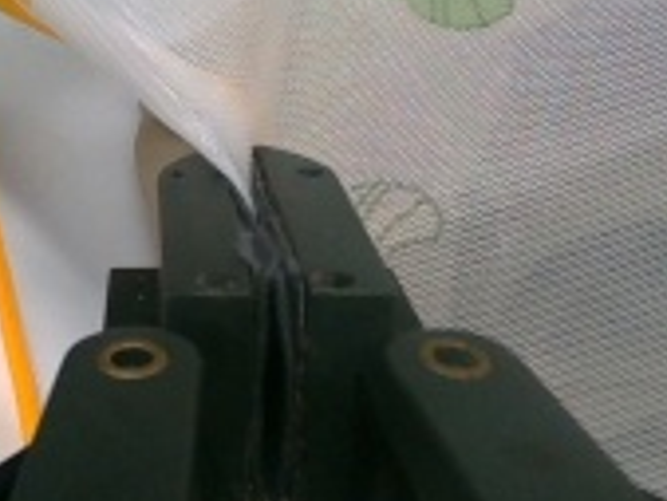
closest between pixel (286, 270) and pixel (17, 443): pixel (286, 270)
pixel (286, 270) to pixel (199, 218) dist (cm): 1.4
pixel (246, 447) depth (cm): 8.3
